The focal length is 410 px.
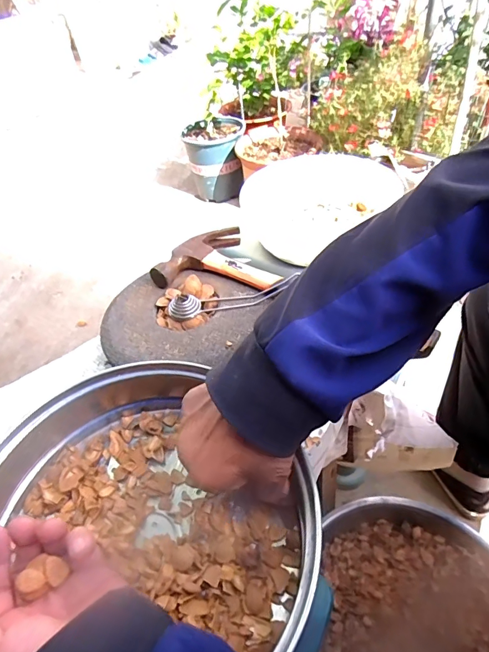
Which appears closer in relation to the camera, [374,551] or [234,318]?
[234,318]

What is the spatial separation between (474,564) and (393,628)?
16.9 cm

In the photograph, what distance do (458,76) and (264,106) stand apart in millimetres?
716

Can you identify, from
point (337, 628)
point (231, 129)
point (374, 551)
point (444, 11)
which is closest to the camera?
point (337, 628)

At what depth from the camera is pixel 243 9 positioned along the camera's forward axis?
144.9cm

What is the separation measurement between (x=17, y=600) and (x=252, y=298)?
0.324 meters

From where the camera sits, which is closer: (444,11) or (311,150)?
(311,150)

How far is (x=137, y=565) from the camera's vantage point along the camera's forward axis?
338 millimetres

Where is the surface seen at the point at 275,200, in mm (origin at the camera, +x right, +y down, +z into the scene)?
(114, -475, 1550)

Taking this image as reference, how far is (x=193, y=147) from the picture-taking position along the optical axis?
1.503 m

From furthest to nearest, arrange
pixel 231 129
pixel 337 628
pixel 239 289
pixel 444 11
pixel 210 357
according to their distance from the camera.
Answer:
pixel 444 11 → pixel 231 129 → pixel 337 628 → pixel 239 289 → pixel 210 357

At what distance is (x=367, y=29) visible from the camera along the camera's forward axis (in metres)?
1.916

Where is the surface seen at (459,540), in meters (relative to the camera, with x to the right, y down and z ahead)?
(0.346, 0.345, 0.675)

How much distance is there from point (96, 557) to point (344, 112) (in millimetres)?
1280

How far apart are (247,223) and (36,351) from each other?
0.935m

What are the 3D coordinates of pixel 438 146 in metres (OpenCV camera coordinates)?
(0.584, -0.541, 1.243)

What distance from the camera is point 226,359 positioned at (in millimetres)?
415

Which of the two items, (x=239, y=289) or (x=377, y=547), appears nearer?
(x=239, y=289)

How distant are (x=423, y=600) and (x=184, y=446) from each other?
53.6cm

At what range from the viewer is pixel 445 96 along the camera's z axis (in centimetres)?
116.8

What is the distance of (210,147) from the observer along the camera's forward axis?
1.448 meters

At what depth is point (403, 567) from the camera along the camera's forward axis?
65.2 cm

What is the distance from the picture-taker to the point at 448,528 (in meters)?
0.689
